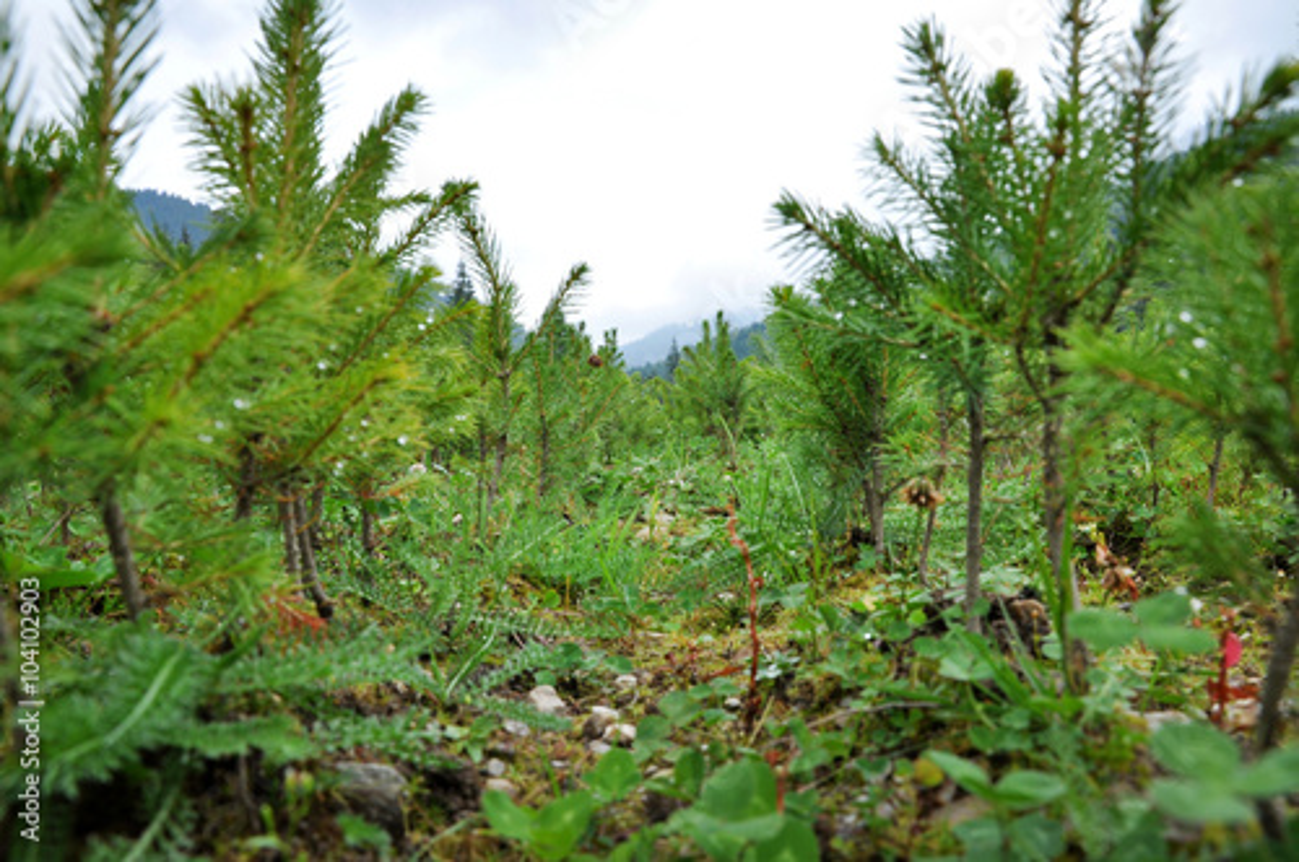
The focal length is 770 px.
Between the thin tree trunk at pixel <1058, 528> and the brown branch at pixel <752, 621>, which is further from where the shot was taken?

brown branch

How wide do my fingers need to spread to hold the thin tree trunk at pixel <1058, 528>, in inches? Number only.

0.4

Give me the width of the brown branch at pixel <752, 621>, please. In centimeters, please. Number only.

0.6

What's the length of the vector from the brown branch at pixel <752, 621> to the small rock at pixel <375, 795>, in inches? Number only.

10.6

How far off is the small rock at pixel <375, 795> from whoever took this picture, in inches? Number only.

16.7

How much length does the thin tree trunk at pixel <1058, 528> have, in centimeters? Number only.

20.4

